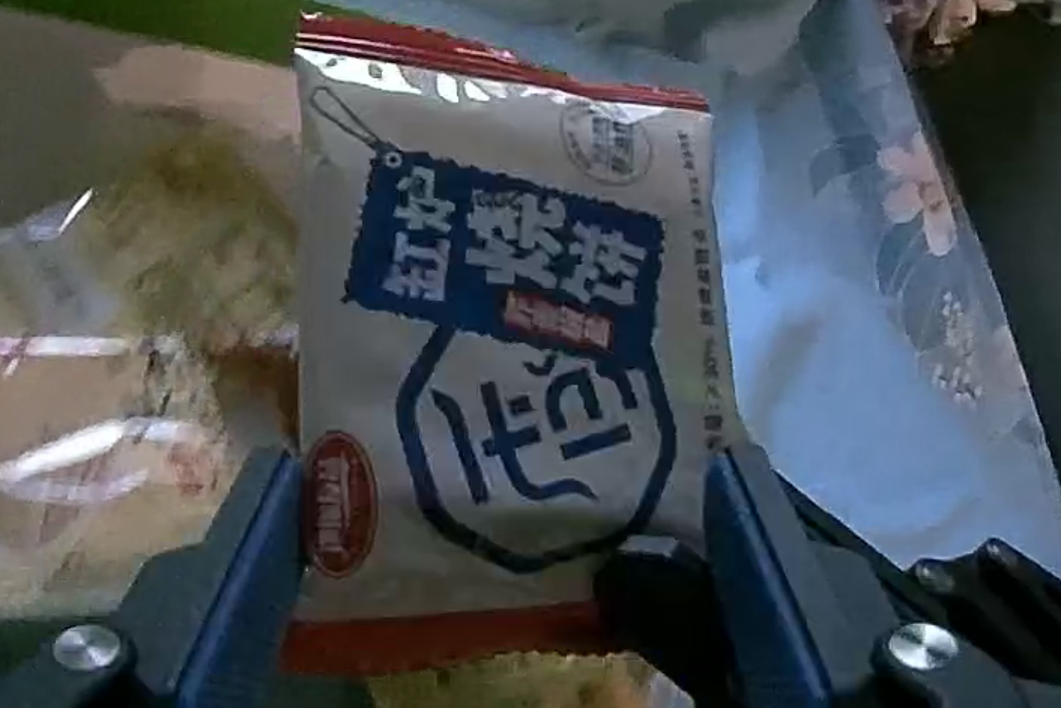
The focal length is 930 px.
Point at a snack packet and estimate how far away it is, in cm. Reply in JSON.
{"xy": [505, 338], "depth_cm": 12.7}
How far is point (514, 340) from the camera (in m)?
0.128
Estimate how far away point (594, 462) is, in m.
0.127
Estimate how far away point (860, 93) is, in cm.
76.6
